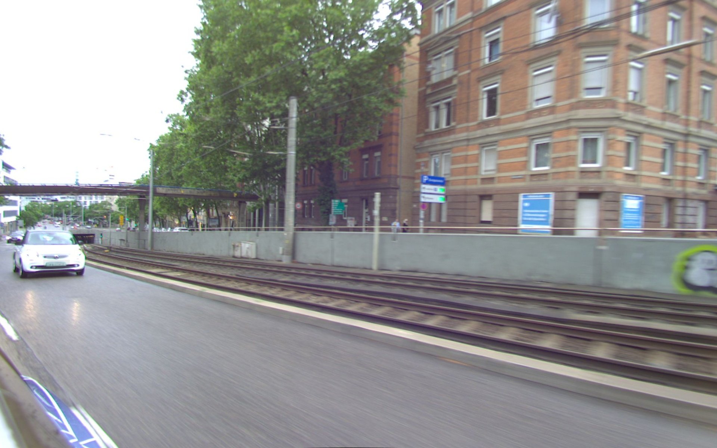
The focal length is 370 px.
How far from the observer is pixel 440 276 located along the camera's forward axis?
39.3ft

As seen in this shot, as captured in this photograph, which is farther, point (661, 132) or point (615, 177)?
point (661, 132)

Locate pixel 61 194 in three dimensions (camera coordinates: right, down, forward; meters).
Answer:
(-29.90, -2.78, 38.14)

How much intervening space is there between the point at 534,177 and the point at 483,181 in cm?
339

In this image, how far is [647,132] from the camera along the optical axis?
19.3 metres

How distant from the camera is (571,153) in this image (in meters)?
18.7

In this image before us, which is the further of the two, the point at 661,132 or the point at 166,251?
the point at 166,251

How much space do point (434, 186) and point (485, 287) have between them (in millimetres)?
17379

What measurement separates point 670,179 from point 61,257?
28972mm

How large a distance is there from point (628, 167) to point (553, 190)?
4.18 m

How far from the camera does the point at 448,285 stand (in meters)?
10.6

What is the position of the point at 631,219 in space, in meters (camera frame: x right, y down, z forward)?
(14.14, -0.18, 18.92)

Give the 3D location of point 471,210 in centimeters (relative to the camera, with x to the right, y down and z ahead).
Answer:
(753, -74, 2376)

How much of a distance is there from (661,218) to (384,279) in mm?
17423

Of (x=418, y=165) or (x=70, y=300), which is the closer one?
(x=70, y=300)

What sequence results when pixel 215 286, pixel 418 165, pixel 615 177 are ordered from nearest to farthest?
pixel 215 286 < pixel 615 177 < pixel 418 165

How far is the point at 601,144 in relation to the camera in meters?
18.6

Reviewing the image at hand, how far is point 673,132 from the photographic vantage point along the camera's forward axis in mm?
20315

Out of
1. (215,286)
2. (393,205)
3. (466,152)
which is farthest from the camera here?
(393,205)

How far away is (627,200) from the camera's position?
61.5 feet

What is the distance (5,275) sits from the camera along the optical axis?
13.0 m

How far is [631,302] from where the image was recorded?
770 centimetres

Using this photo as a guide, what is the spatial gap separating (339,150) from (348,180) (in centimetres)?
1079
